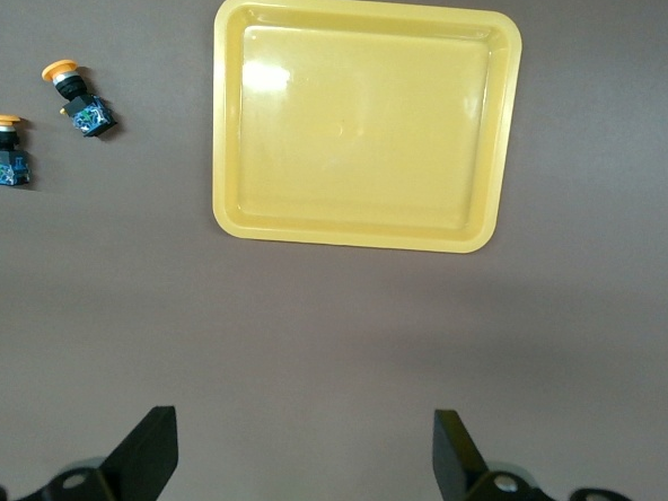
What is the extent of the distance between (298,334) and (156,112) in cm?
32.3

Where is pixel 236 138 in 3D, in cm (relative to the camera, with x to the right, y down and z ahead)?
(-11.6, -13.3, 52.1)

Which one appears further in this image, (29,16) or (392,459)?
(392,459)

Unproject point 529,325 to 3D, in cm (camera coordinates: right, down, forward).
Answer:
(25.7, 9.9, 56.6)

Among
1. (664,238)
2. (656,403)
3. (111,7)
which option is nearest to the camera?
(111,7)

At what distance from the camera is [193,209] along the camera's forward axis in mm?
541

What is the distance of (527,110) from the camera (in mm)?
513

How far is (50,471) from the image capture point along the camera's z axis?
619mm

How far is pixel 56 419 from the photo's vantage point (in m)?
0.60

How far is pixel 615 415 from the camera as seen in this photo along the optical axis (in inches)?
23.27

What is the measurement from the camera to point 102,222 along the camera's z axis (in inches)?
21.50

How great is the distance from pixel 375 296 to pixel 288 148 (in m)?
0.21

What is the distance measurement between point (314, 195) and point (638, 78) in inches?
15.81

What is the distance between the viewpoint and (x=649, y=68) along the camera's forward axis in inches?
19.75

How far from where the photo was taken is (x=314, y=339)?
1.881 ft

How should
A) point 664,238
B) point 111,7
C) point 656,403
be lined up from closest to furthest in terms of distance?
point 111,7, point 664,238, point 656,403

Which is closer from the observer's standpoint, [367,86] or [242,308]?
[367,86]

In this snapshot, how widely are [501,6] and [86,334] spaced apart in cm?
65.1

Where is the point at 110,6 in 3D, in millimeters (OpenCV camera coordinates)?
(-253, -276, 497)

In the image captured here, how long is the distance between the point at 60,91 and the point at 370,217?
38.0cm

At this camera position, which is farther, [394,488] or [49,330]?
[394,488]

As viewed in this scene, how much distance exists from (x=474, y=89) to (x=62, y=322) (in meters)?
0.60

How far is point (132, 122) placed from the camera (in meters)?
0.52
